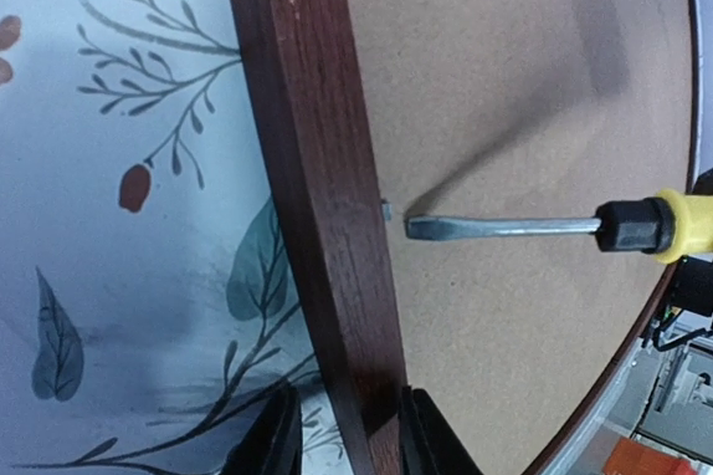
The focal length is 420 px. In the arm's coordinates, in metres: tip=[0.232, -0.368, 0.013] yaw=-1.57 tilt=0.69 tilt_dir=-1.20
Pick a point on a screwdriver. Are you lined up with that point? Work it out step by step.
Screwdriver: pixel (673, 225)
Going straight down, the gripper lands at: (350, 406)
Error right in the image ≈ 0.060 m
Error up in the image ≈ 0.045 m
Image right, in the arm's axes = (cos(yaw), sin(yaw)) = (cos(-1.57), sin(-1.57)) = (0.001, -1.000)
Image up, in the arm's axes = (-sin(yaw), cos(yaw)) = (1.000, 0.001)
Move = error right · image right + error up · image up = 0.060 · (0.001, -1.000) + 0.045 · (1.000, 0.001) = (0.045, -0.060) m
New position = tip + move = (0.232, -0.368) + (0.045, -0.060) = (0.277, -0.428) m
Distance to move = √(0.045² + (-0.060)²) = 0.075 m
Lined up (within 0.02 m)? 0.075 ≥ 0.02, so no
